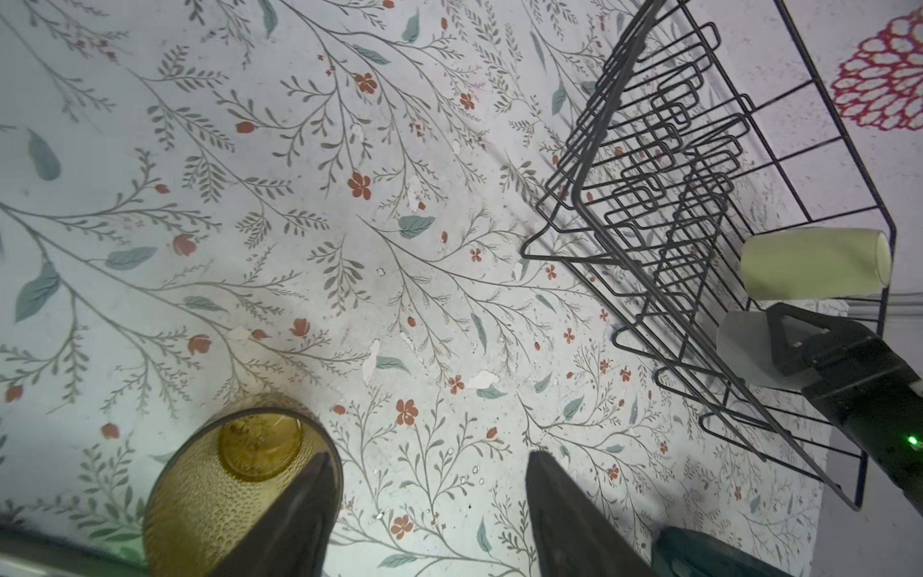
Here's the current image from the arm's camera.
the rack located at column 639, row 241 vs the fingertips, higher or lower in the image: Higher
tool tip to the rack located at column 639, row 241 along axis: 28.5 centimetres
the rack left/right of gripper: Right
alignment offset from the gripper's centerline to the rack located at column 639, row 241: Right by 23.9 centimetres, down by 3.4 centimetres
